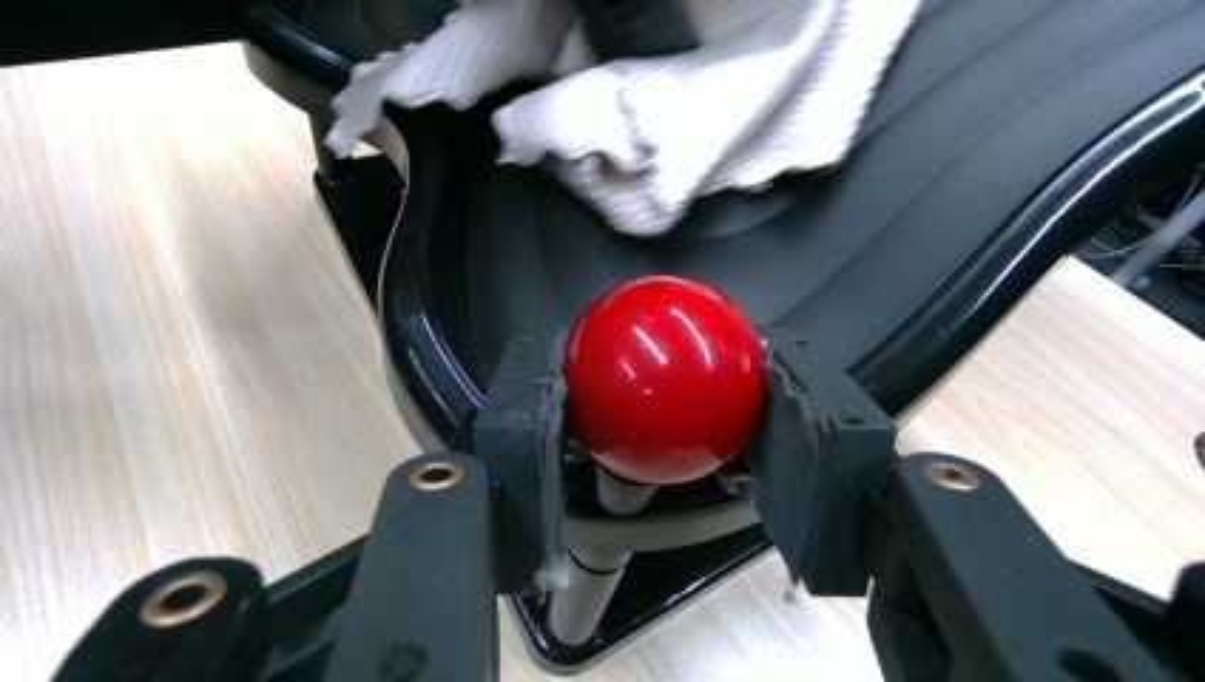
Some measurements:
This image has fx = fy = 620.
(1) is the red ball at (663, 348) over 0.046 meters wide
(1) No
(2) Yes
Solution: (1) No
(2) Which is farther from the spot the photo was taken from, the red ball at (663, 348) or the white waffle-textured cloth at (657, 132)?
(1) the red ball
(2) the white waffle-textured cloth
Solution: (2) the white waffle-textured cloth
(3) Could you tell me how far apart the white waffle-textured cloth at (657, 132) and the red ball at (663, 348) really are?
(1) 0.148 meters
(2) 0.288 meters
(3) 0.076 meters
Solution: (3) 0.076 meters
